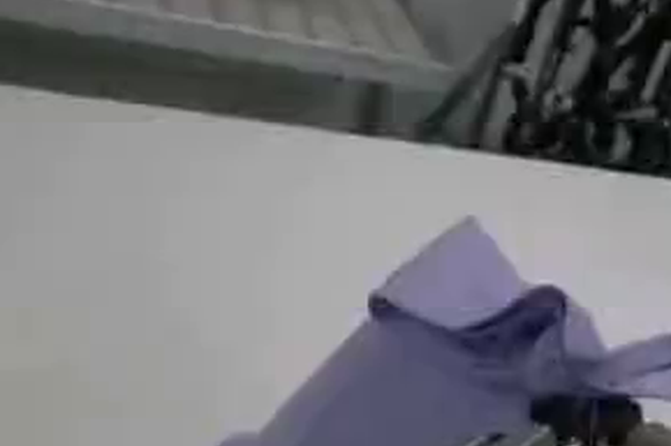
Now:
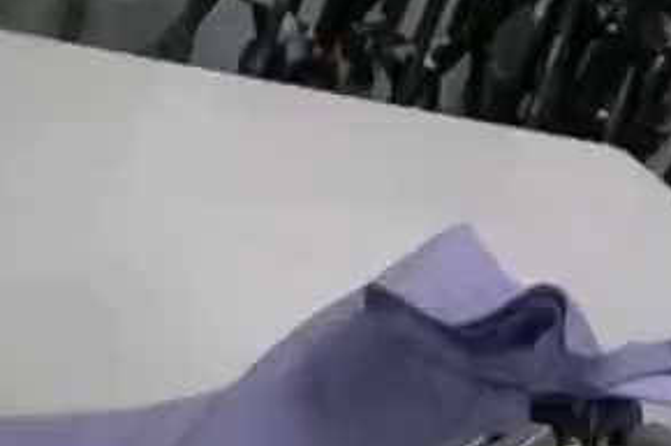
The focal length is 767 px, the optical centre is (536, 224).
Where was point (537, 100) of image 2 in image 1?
out of view
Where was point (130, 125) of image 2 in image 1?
[485, 211]
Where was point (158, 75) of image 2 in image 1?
[492, 166]
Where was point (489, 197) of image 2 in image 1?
out of view
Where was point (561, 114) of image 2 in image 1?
out of view
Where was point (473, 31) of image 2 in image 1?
out of view
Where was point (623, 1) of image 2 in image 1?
out of view
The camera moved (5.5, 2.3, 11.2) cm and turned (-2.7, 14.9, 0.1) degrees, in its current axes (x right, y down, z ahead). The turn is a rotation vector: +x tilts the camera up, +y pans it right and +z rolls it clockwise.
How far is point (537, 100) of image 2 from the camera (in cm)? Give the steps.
Match in image 1: out of view, so can't triangulate
Depth ~ 146.2 cm
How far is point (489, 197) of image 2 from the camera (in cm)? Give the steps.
Match in image 1: out of view, so can't triangulate
Depth ~ 64.2 cm
